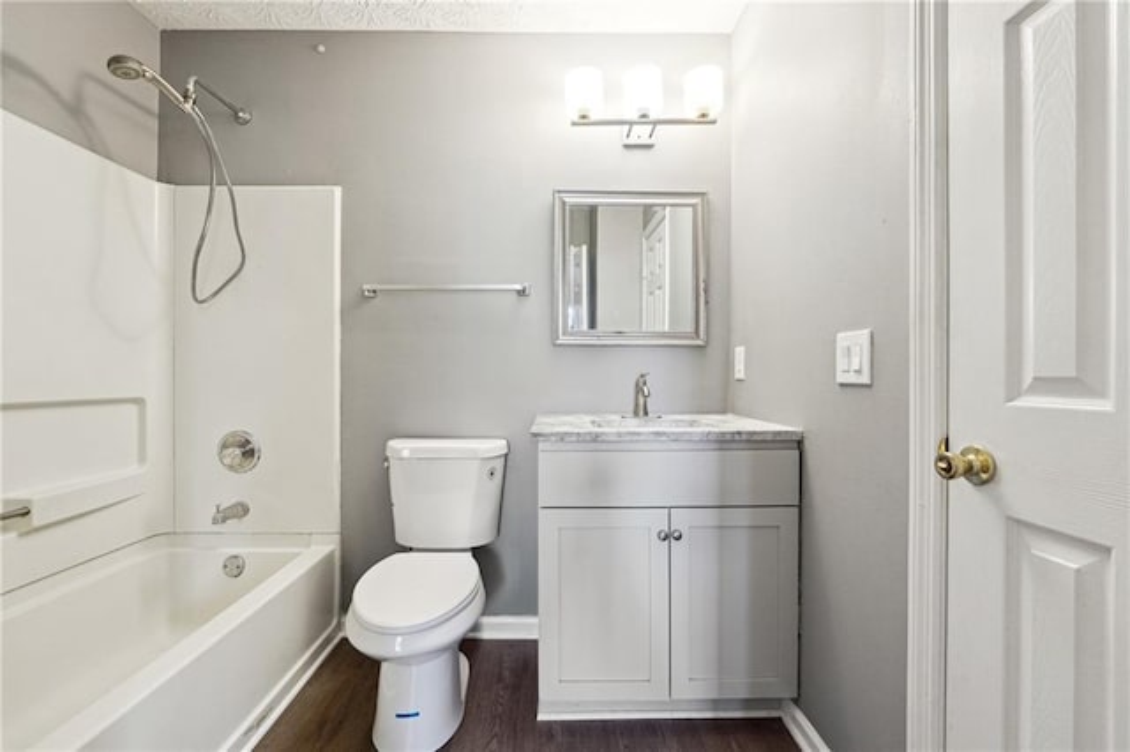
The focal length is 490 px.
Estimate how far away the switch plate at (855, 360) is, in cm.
109.1
